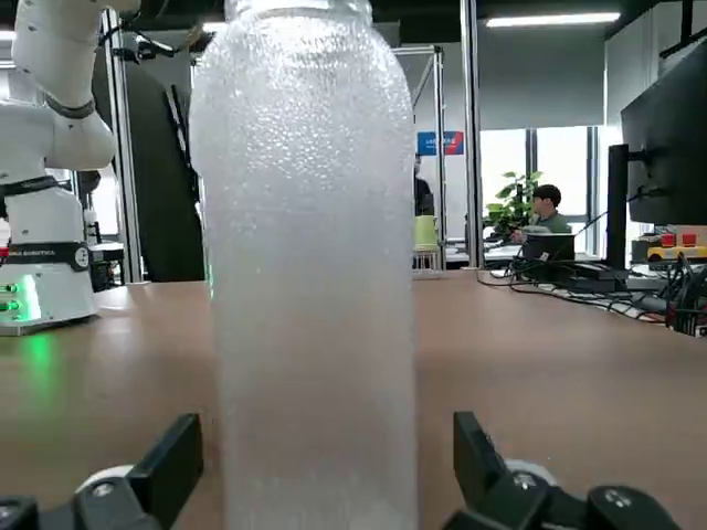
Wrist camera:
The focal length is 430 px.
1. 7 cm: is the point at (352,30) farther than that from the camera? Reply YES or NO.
YES
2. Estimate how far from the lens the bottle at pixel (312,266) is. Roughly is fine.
11 cm
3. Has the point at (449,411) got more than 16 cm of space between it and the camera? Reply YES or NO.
YES
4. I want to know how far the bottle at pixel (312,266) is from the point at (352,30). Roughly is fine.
6 cm
